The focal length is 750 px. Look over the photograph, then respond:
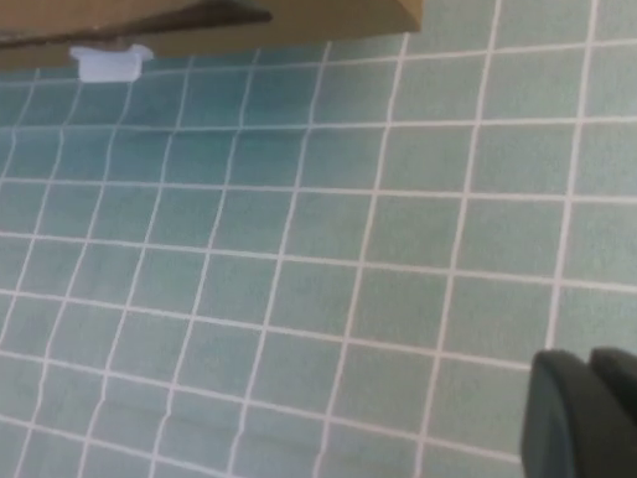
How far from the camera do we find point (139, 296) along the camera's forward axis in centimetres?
44.2

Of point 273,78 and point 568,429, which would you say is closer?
point 568,429

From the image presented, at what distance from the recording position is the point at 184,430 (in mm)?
398

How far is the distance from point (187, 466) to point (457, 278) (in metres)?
0.171

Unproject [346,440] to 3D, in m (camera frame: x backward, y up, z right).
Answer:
(-0.358, -0.097, 0.013)

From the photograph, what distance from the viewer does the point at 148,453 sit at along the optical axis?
40.2 centimetres

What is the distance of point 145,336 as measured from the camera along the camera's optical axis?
0.430 meters

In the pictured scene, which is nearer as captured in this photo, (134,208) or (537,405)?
(537,405)

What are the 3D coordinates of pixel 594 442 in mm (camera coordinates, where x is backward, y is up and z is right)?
(-82, -22, 30)

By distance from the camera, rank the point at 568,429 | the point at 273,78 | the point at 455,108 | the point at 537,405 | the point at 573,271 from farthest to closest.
1. the point at 273,78
2. the point at 455,108
3. the point at 573,271
4. the point at 537,405
5. the point at 568,429

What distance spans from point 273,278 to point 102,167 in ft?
0.521

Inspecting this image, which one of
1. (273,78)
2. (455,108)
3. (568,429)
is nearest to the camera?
(568,429)

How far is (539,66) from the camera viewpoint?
381mm

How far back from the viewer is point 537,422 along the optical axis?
11.0 cm

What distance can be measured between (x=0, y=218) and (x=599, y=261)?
1.273ft

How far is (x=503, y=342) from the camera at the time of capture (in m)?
0.342

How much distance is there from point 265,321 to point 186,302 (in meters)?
0.055

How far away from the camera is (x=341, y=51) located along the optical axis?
0.437 meters

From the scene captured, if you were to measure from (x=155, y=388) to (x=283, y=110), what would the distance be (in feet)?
0.578

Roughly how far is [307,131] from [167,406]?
173 mm

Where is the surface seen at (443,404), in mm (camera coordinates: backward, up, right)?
(-344, -76, 57)

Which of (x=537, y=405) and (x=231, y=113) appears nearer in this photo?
(x=537, y=405)

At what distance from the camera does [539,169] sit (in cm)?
36.2
